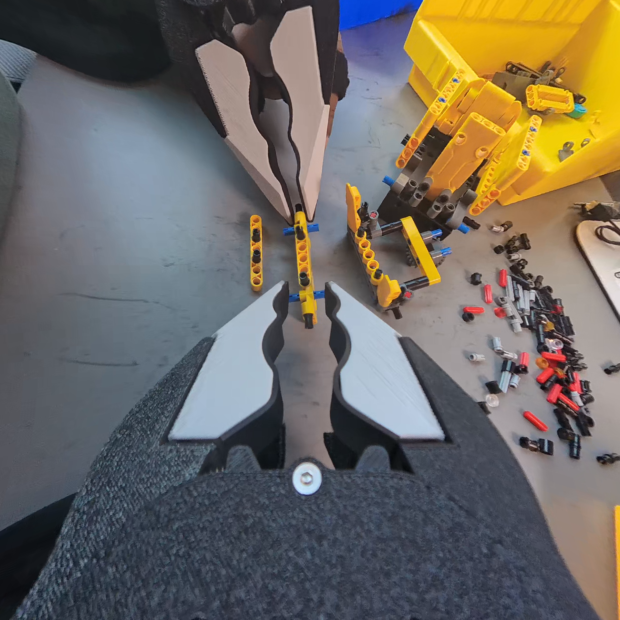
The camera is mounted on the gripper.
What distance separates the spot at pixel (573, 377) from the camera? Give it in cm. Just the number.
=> 19.5
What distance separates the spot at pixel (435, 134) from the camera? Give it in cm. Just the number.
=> 23.2
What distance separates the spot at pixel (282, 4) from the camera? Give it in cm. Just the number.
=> 13.1
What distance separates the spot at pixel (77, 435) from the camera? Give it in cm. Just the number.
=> 12.6
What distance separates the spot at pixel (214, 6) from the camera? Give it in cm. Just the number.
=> 12.9
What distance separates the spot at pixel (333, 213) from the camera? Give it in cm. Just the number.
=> 21.0
